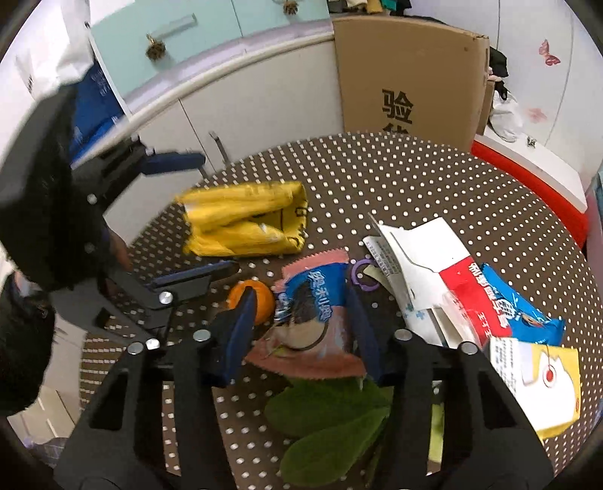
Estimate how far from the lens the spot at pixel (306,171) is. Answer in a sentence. The spot at pixel (306,171) sits about 23.1 centimeters away.
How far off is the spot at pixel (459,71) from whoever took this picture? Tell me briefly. Estimated at 36.3 centimeters.
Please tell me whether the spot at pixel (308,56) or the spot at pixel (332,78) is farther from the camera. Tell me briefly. The spot at pixel (332,78), by depth.
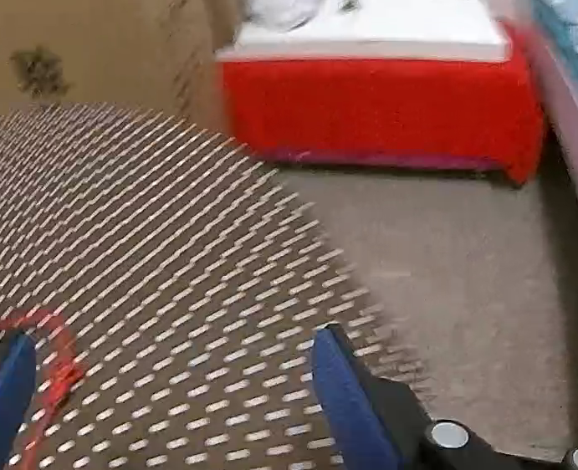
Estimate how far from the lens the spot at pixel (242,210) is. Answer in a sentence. The spot at pixel (242,210) sits about 30.3 centimeters away.
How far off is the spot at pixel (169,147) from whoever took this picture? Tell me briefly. Estimated at 35.3 centimeters.
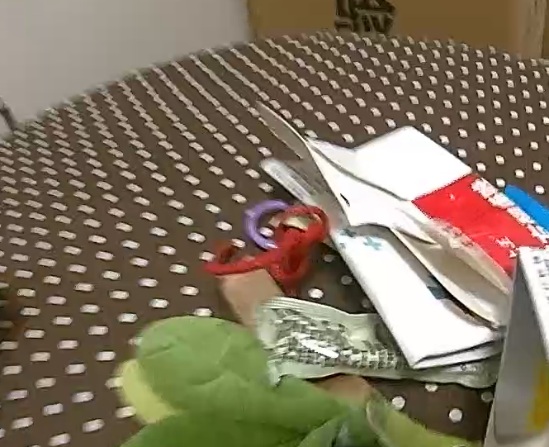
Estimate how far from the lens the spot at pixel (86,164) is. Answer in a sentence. The spot at pixel (86,164) sits about 24.8 centimeters away.
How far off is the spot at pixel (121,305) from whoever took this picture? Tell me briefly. Estimated at 17.6 centimeters.
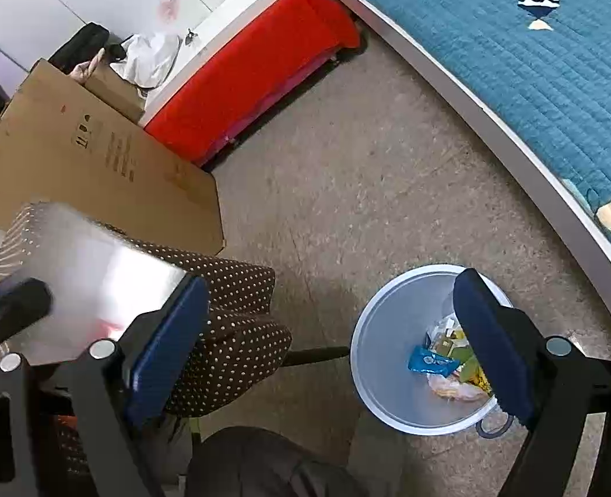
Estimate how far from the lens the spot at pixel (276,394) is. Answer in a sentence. The spot at pixel (276,394) sits about 90.4 centimeters away.
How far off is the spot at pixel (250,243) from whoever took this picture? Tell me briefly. Estimated at 114.2 centimeters.
